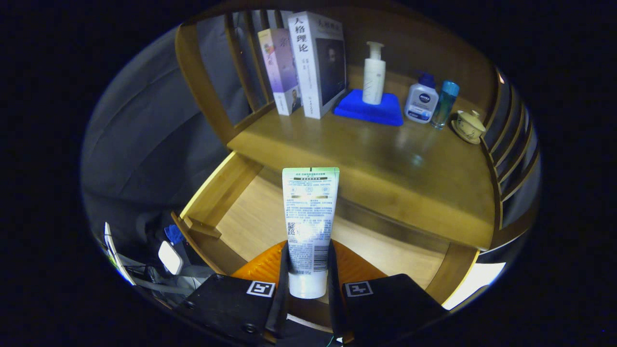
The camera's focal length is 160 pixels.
does the point at 271,208 sit closer to the lens than the spot at 371,112 does
Answer yes or no.
=> No
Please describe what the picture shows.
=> A gripper holds a pale tube with a white cap in front of an open wooden drawer, beneath a wooden surface bearing books, bottles and a small pot-like object.
Between the point at 233,185 and the point at 364,140, which is at greater depth?
=> The point at 233,185
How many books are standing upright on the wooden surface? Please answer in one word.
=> Two
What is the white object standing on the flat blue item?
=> A pump bottle
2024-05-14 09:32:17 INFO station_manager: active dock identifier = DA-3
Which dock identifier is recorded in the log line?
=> The recorded dock identifier is DA-3.
Would you say the counter at 367,158 sits under 8.9 centimeters away from the camera? Answer yes or no.
=> No
Give the range difference of the pulled-out drawer at 226,211 relative to the pump bottle at 374,72. In centimeters, please.
=> 10.6 centimeters
